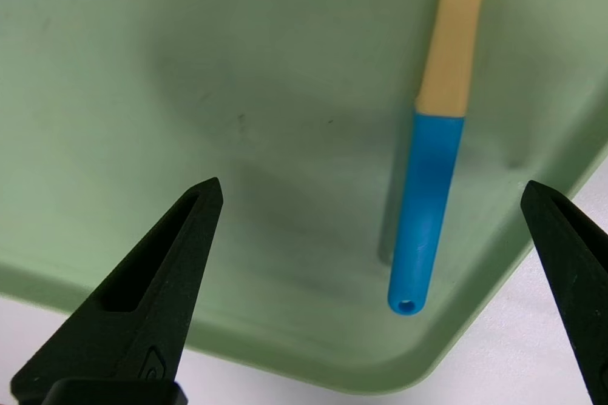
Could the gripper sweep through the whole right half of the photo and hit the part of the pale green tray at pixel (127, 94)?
No
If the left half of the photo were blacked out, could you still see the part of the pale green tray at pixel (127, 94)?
No
